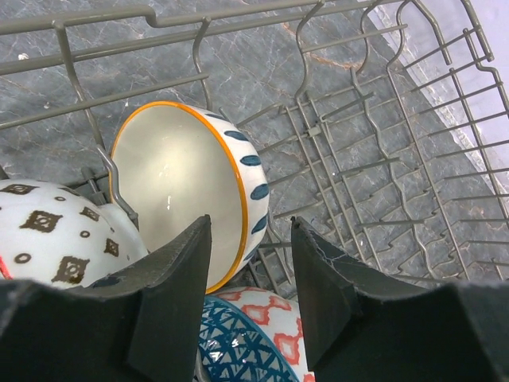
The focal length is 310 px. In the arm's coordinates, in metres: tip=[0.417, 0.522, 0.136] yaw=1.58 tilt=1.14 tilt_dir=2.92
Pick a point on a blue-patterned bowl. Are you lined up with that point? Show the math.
Blue-patterned bowl: pixel (231, 350)
Going straight down, the gripper lands at: (247, 227)
Error right in the picture ≈ 0.002 m
Error up in the picture ≈ -0.062 m
Picture right, in the arm's axes = (cos(yaw), sin(yaw)) = (cos(1.58), sin(1.58)) = (-0.009, 1.000)
Picture up, in the arm's axes = (-sin(yaw), cos(yaw)) = (-1.000, -0.009)
Move = error right × picture right + error up × picture up = 0.002 × (-0.009, 1.000) + (-0.062) × (-1.000, -0.009) = (0.062, 0.003) m
Target = tip + move = (0.417, 0.522) + (0.062, 0.003) = (0.479, 0.525) m
Length of the move = √(0.062² + 0.003²) = 0.062 m
Lined up (within 0.02 m)? 0.062 ≥ 0.02, so no
